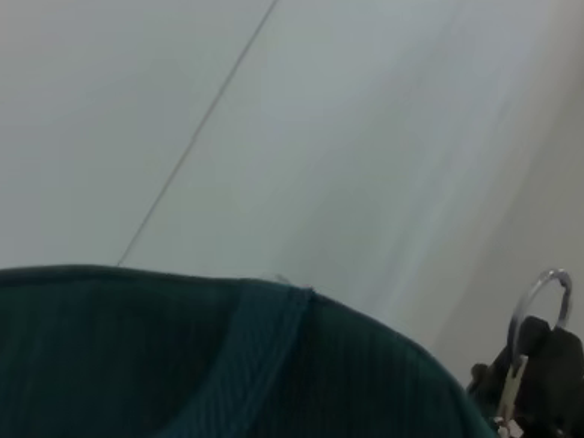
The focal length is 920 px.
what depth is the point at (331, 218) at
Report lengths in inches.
Approx. 41.2 inches.

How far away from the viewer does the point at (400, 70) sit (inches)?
Approx. 40.8 inches.

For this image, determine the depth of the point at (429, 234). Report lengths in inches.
Approx. 54.1 inches.

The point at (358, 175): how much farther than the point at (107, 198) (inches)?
Approx. 15.0 inches.

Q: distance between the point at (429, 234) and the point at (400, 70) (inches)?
Approx. 15.6 inches.

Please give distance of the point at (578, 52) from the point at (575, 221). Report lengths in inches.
Approx. 11.8 inches.

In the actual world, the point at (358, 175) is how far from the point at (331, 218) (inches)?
Approx. 2.3 inches.

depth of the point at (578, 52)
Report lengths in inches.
Approx. 65.5 inches.

